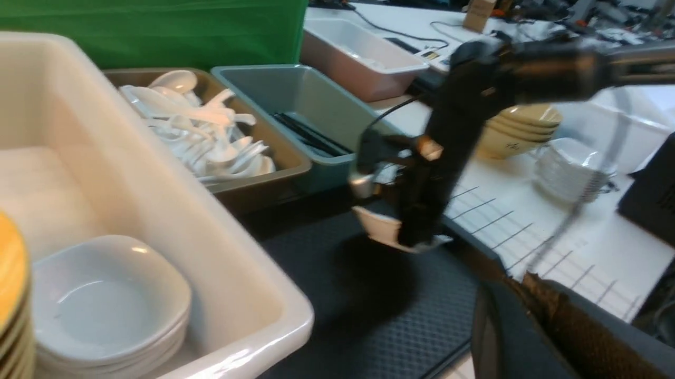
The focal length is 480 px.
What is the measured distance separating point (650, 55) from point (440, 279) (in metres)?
0.37

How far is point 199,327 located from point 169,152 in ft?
0.57

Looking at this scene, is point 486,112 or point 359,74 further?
point 359,74

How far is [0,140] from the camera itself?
599 millimetres

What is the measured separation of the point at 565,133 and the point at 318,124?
670mm

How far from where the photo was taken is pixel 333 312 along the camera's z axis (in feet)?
1.81

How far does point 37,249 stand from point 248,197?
230 millimetres

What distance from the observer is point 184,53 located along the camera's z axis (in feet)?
2.54

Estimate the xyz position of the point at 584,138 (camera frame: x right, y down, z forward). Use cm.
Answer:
(60.6, -14.2, 118.5)

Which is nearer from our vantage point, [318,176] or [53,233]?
[53,233]

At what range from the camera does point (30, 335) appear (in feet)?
1.02

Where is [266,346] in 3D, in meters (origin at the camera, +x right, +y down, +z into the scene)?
(-0.050, 0.103, 0.324)

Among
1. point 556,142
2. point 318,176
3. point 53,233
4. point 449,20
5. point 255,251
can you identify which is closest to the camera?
point 255,251

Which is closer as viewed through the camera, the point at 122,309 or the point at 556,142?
the point at 122,309

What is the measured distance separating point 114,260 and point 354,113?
20.83 inches

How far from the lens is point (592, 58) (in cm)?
39.9

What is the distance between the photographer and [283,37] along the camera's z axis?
2.920 ft

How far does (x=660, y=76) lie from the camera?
395mm

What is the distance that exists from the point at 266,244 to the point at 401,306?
0.621 feet

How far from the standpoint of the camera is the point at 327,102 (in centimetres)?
91.6

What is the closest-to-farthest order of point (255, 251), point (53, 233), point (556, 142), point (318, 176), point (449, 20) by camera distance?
point (255, 251) < point (53, 233) < point (318, 176) < point (556, 142) < point (449, 20)

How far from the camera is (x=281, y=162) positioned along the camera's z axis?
669 millimetres

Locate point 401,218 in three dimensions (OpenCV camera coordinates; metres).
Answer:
(0.070, 0.026, 0.535)
